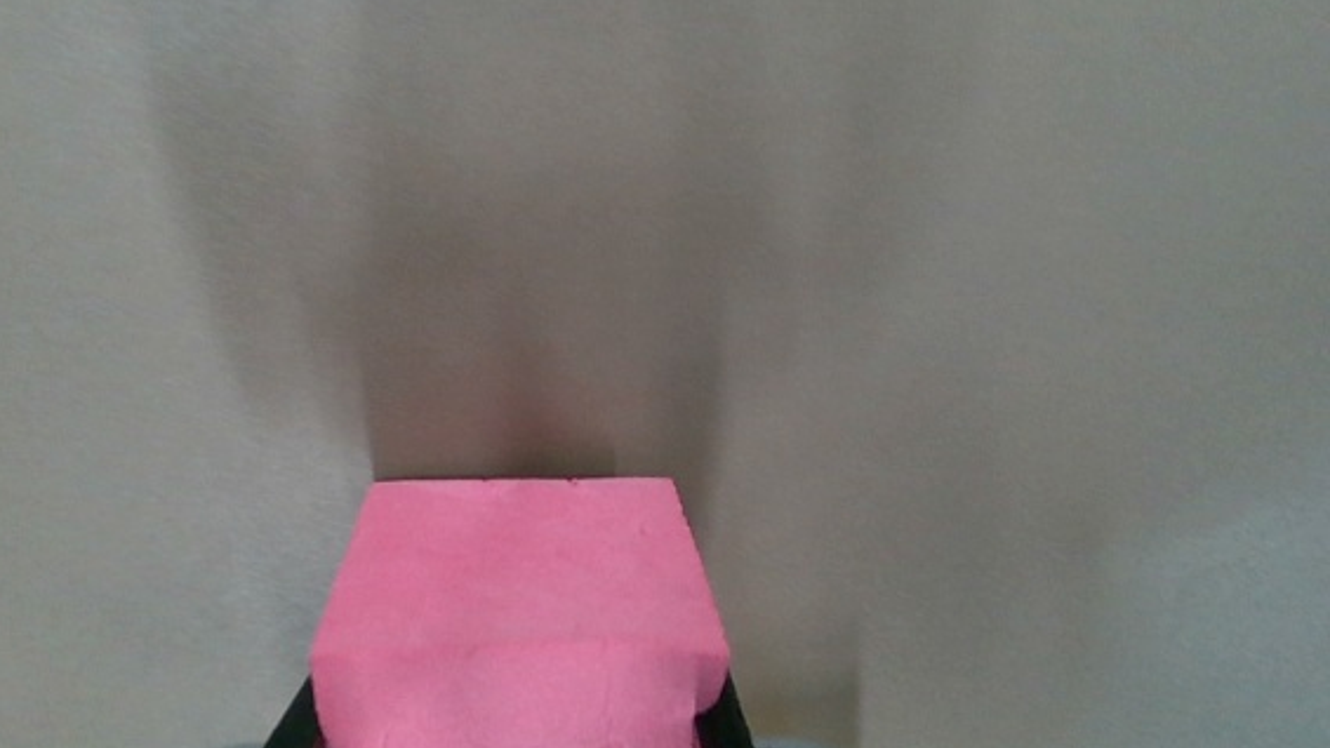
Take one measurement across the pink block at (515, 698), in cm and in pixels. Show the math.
Actual size ≈ 5.7 cm
Opposite edges: (316, 698), (716, 698)
Size in the image = 716 - 316 = 400 px
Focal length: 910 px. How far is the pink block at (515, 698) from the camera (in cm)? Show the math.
Distance from the camera = focal length * actual size / size in the image = 910 * 5.7 / 400 = 13.0 cm
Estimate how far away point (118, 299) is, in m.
0.162
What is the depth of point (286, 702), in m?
0.192
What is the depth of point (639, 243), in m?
0.170
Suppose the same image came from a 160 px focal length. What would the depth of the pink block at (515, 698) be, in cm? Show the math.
Distance from the camera = focal length * actual size / size in the image = 160 * 5.7 / 400 = 2.3 cm
